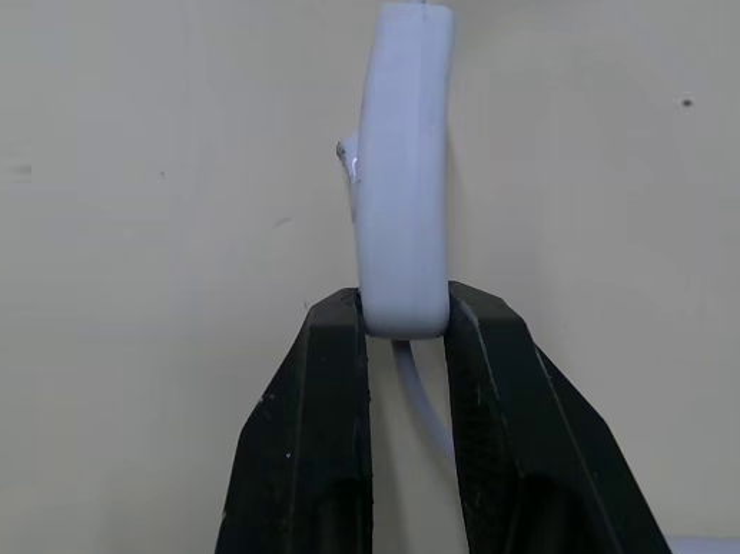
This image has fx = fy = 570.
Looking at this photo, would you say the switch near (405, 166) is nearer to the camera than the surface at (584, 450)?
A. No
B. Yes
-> A
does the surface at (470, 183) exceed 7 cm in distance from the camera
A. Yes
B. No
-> A
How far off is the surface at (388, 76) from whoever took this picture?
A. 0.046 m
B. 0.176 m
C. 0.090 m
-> C
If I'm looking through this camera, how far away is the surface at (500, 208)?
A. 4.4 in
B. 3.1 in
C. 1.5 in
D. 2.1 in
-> A
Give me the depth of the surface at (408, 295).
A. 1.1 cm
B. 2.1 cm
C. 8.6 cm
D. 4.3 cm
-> C
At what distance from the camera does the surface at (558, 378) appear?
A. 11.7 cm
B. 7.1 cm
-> B
